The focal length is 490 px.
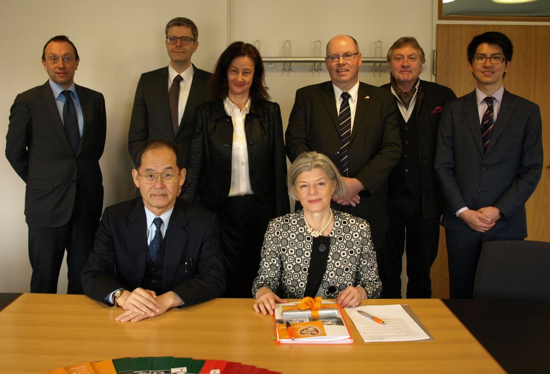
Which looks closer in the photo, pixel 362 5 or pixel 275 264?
pixel 275 264

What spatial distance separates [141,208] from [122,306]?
496 mm

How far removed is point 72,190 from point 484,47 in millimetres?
2667

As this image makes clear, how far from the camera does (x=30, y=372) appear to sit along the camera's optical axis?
135cm

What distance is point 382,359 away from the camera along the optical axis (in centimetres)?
143

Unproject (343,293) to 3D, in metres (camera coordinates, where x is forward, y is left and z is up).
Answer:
(1.84, -0.26, -0.40)

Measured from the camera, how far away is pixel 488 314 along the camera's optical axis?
1716mm

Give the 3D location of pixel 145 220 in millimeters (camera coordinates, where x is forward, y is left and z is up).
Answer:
(2096, 556, -142)

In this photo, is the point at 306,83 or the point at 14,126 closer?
the point at 14,126

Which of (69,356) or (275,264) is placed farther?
(275,264)

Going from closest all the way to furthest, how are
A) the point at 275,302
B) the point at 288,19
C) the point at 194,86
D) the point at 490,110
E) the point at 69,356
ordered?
the point at 69,356 → the point at 275,302 → the point at 490,110 → the point at 194,86 → the point at 288,19

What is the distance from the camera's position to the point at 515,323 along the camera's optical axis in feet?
5.39

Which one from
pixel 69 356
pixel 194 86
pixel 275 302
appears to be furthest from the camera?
pixel 194 86

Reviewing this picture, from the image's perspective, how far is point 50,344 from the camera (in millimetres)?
1509

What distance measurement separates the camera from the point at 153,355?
1.45 meters

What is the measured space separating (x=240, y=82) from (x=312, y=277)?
1314 mm

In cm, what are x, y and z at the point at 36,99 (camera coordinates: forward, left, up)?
(310, 152, 56)

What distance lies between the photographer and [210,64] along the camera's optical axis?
4.01 metres

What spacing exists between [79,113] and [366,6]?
2.42 metres

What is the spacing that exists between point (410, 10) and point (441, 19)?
10.8 inches

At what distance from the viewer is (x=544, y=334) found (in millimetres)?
1562

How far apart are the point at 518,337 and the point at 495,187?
139 centimetres

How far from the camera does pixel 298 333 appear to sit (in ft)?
5.14
